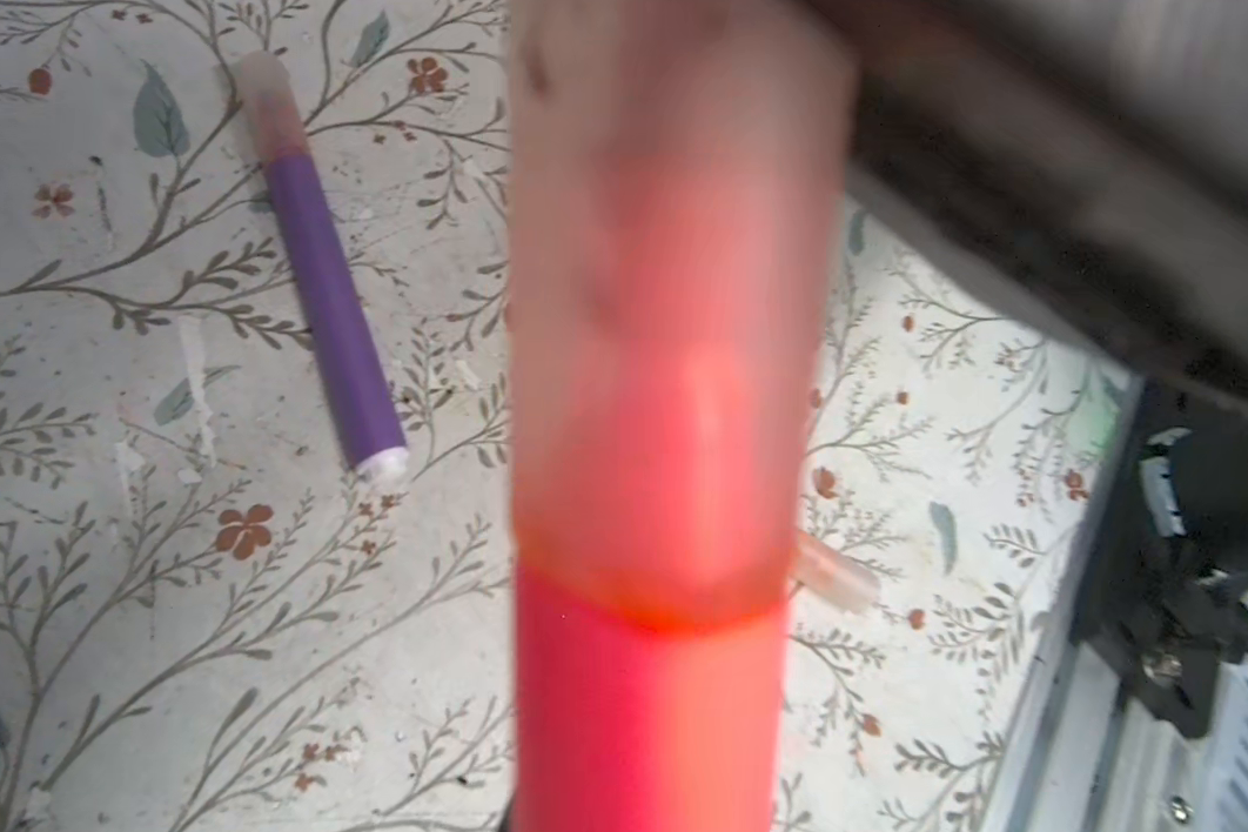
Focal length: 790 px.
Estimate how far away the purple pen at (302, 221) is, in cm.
23.8
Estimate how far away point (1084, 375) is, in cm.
40.0
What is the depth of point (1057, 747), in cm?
30.3
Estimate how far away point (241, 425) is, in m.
0.219
